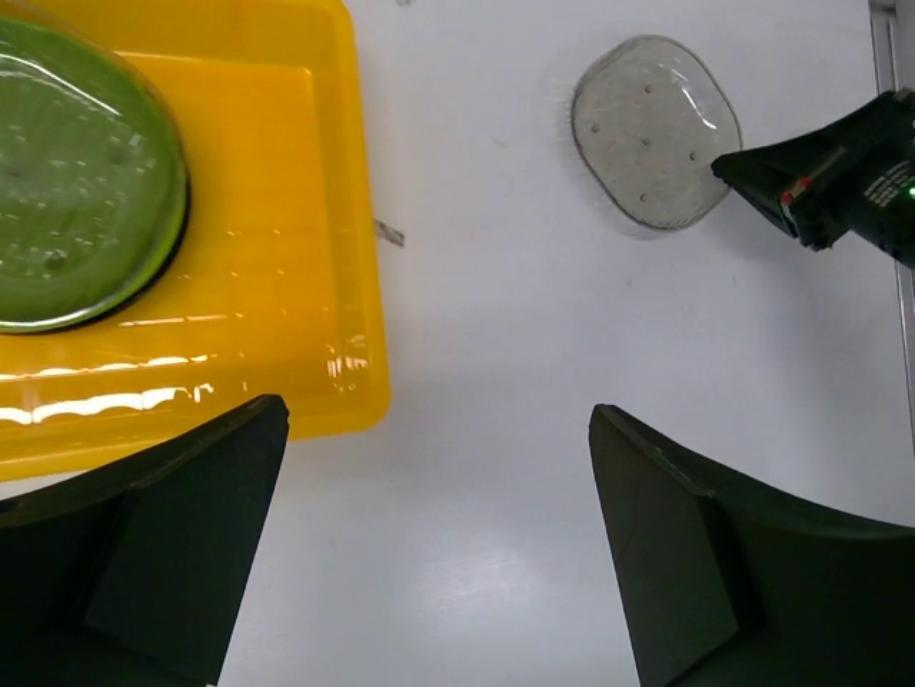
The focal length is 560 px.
Which vertical line of a 3x3 composition grid lies closer to the round lime green plate at x=93, y=175: right or left?
left
Swinging the camera left or right would put the round lime green plate at x=93, y=175 closer to the centre of view. Which is it?
left
